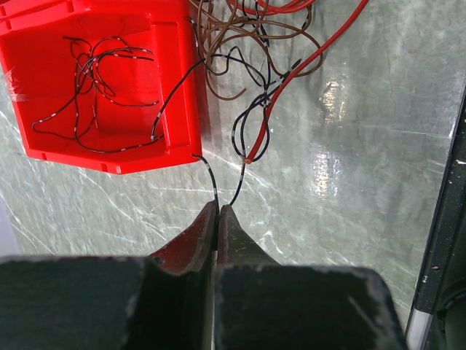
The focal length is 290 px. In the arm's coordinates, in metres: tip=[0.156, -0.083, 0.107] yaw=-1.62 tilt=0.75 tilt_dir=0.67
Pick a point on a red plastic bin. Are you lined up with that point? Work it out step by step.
Red plastic bin: at (38, 61)
Spot straight below the gripper: (290, 163)
Offset right in the picture ≈ -0.236 m
Offset up in the picture ≈ 0.078 m
Picture right, in the arm's axes = (cos(yaw), sin(yaw)) = (cos(-1.62), sin(-1.62)) = (-0.049, -0.999)
Picture up, in the arm's axes = (-sin(yaw), cos(yaw)) = (0.999, -0.049)
Move = offset right × picture right + offset up × picture up = -0.236 × (-0.049, -0.999) + 0.078 × (0.999, -0.049) = (0.089, 0.232) m
Goal = tip + move = (0.156, -0.083) + (0.089, 0.232) = (0.245, 0.149) m
Distance to move = √(0.089² + 0.232²) = 0.248 m
Lined up (within 0.02 m)? 0.248 ≥ 0.02, so no
